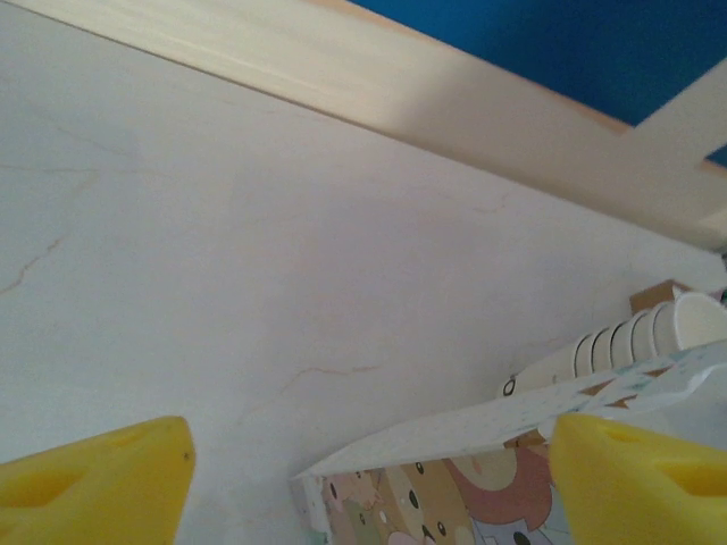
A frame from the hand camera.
how about the spot at pixel (111, 165), is it farther than 20 cm from the camera
Return a boolean.
Answer:
True
What is the depth value of the spot at pixel (34, 250)?
Answer:
32.3 cm
how far the spot at pixel (406, 70) from the spot at pixel (471, 296)
Answer:
24.5 cm
Which of these two is further from the camera: the spot at pixel (92, 495), the spot at pixel (406, 70)?
Answer:
The spot at pixel (406, 70)
